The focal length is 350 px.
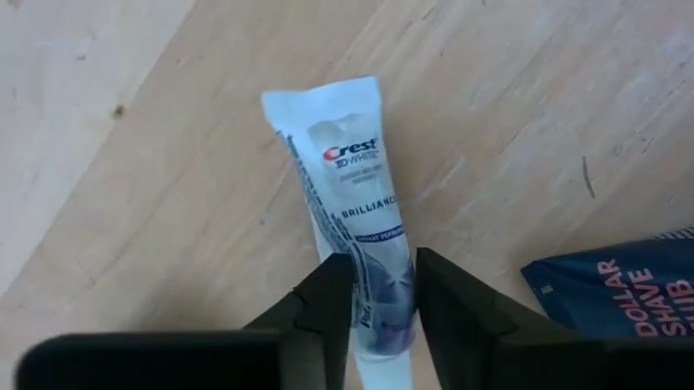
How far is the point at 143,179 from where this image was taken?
0.415 feet

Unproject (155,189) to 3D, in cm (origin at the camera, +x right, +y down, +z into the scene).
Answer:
(-7.1, -0.4, 12.7)

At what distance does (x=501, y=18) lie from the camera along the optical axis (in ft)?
0.358

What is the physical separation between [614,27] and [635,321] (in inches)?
3.51

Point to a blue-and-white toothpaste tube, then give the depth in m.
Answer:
(346, 206), 0.099 m

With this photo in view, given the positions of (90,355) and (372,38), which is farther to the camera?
(372,38)

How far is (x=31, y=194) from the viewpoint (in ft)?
0.430

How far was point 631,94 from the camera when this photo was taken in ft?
0.361

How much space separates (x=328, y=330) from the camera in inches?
2.38

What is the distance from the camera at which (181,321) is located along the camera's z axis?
0.442 feet

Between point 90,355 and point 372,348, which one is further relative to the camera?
point 372,348

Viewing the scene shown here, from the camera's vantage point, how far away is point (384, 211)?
0.326ft

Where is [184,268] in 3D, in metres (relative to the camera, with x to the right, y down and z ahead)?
(-0.062, 0.026, 0.131)

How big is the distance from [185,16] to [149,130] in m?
0.041

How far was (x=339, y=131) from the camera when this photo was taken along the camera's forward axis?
0.324ft

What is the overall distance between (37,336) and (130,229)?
0.209ft

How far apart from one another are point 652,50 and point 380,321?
118mm
